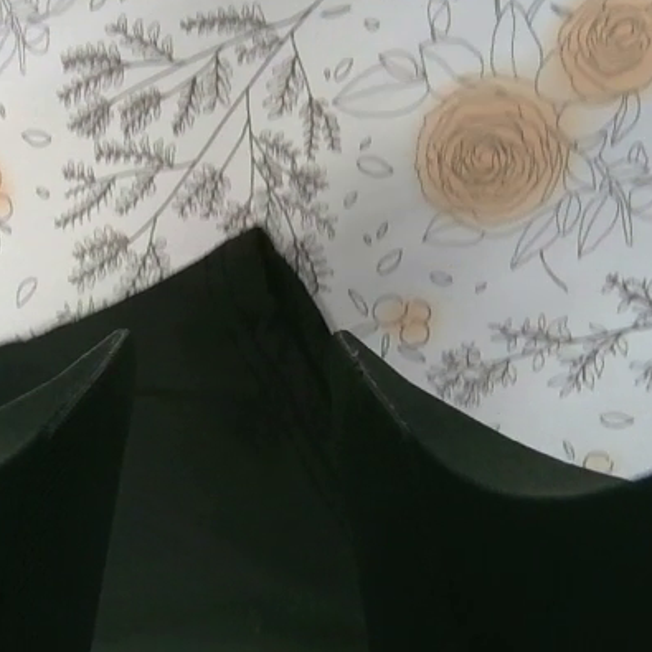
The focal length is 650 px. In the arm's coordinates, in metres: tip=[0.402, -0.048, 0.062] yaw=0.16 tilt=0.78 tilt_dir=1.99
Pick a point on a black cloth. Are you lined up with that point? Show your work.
Black cloth: at (230, 557)
Spot straight below the gripper: (269, 311)
Error right in the picture: about -0.013 m
Error up in the picture: about -0.082 m
Picture right, in the arm's axes = (cos(yaw), sin(yaw)) = (cos(0.16), sin(0.16)) = (0.987, 0.159)
Picture up, in the arm's axes = (-sin(yaw), cos(yaw)) = (-0.159, 0.987)
Move = error right * picture right + error up * picture up = -0.013 * (0.987, 0.159) + (-0.082) * (-0.159, 0.987) = (0.000, -0.083) m
New position = tip + move = (0.402, -0.048) + (0.000, -0.083) = (0.402, -0.131) m
Length of the move = sqrt(0.000^2 + (-0.083)^2) = 0.083 m
Lined up (within 0.02 m)? 0.083 >= 0.02, so no
